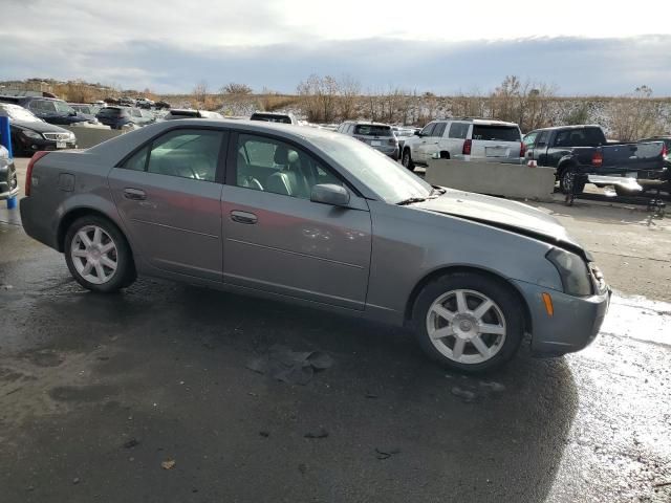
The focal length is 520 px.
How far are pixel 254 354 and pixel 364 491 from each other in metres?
1.51

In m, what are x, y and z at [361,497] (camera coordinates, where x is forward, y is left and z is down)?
(2.35, -0.12, 1.12)

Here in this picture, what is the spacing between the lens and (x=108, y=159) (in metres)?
4.42

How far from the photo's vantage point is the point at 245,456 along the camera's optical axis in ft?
8.50

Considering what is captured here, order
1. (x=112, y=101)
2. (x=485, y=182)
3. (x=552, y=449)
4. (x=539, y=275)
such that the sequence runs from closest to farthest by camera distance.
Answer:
(x=552, y=449), (x=539, y=275), (x=485, y=182), (x=112, y=101)

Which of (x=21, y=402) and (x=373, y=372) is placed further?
(x=373, y=372)

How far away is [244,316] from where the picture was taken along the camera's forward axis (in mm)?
4309

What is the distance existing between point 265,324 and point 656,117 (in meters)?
41.8

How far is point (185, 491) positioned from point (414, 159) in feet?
54.1

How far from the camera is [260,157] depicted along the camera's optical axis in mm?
4109

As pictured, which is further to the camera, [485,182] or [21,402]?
[485,182]

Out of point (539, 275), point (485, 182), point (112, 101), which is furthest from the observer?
point (112, 101)

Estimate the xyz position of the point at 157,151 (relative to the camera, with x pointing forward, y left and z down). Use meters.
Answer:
(4.30, 1.48, -0.84)

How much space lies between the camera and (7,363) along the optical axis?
3.37 meters

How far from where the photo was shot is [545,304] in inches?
130

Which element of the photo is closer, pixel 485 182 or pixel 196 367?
pixel 196 367

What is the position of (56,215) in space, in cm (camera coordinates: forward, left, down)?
(457, 248, -32)

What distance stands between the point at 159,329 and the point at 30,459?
5.13 ft

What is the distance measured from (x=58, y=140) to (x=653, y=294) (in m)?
16.9

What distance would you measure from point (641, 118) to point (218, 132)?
39230 mm

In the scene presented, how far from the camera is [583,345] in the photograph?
3.36 meters

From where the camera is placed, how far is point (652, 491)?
250 cm

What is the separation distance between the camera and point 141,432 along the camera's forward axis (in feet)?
8.95
